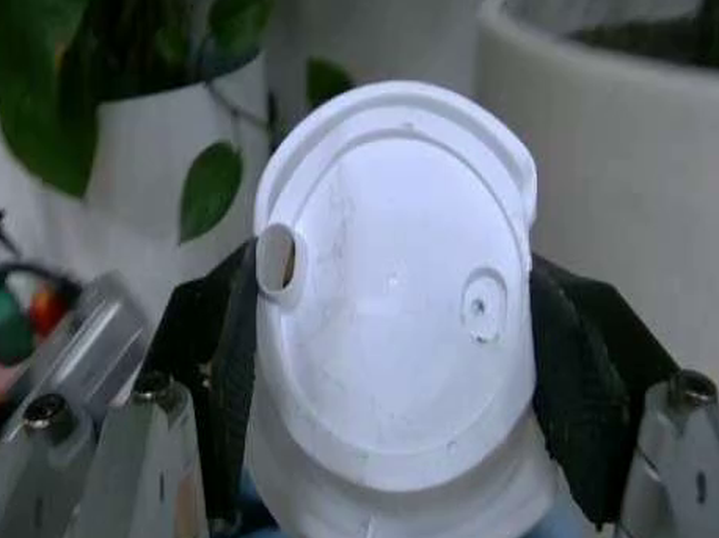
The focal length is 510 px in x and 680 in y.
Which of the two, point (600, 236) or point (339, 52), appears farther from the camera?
point (339, 52)

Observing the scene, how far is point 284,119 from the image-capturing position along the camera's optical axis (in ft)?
3.787

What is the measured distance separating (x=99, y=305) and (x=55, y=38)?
314 millimetres

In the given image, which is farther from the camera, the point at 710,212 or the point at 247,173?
the point at 247,173

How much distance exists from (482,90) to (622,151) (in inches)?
5.18

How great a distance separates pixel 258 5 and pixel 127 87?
0.214 m

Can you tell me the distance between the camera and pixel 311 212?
0.141m

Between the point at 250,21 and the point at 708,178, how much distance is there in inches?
19.38

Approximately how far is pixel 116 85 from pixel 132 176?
10.0cm

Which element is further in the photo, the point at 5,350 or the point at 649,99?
the point at 5,350

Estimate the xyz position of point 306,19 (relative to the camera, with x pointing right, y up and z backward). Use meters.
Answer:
(-0.111, 0.385, -1.048)

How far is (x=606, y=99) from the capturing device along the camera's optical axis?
0.871 ft

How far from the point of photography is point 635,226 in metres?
0.267

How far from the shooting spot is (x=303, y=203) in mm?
141

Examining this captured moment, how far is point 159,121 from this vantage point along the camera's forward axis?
640 millimetres

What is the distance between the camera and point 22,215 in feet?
3.044

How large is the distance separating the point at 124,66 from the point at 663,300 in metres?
0.667

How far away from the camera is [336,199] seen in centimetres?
14.0

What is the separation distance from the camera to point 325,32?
1031 millimetres

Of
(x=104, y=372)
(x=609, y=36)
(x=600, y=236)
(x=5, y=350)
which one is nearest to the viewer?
(x=104, y=372)

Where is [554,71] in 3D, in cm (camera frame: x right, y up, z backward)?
(10.7, 8.2, -29.0)

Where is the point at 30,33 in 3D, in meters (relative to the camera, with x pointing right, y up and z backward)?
(-0.306, 0.164, -0.453)

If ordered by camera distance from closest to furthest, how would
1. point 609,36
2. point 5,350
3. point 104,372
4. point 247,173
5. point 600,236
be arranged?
point 104,372, point 600,236, point 609,36, point 247,173, point 5,350
